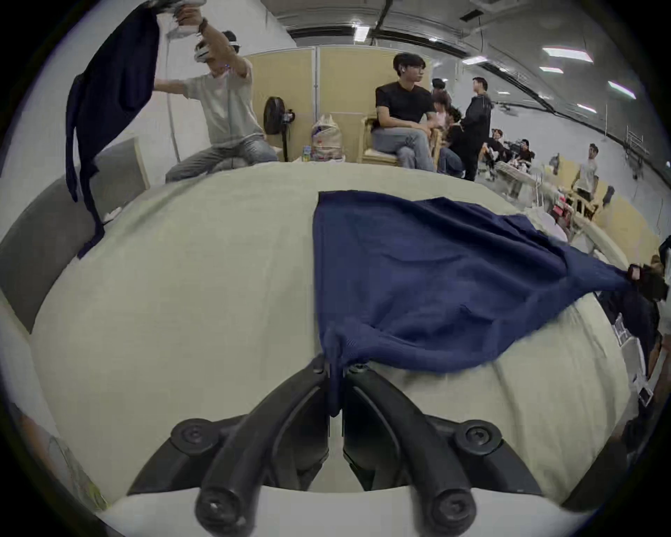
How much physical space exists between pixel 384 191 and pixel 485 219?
28.6 cm

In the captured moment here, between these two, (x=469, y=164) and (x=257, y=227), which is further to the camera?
(x=469, y=164)

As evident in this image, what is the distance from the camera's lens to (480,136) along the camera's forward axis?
5.651ft

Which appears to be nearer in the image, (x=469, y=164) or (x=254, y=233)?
(x=254, y=233)

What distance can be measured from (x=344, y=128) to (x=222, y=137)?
1079 millimetres

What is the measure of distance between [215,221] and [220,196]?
0.19 m

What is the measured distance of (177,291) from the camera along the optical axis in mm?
248

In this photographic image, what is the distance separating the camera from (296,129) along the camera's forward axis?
57.90 inches

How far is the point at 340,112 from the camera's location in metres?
1.40

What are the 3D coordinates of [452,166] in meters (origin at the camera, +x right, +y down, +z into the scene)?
(1.608, -1.413, 2.193)

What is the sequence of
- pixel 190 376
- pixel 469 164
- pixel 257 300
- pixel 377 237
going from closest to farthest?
pixel 190 376 → pixel 257 300 → pixel 377 237 → pixel 469 164

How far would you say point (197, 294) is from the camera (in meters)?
0.25

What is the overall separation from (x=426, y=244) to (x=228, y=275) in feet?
1.02

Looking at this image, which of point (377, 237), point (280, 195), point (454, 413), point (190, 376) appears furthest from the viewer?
point (280, 195)

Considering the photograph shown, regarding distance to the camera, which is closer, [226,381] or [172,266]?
[226,381]

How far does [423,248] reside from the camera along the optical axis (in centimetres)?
27.9

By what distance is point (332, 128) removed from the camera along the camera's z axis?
1393 mm

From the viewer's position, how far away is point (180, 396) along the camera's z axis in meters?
0.14

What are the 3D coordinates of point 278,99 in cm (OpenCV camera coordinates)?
(-45.5, -135.7, 115.3)

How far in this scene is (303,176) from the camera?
2.076ft

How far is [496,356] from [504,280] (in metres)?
0.12

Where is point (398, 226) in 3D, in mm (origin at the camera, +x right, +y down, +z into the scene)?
(109, -76, 330)

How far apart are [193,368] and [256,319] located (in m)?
0.10
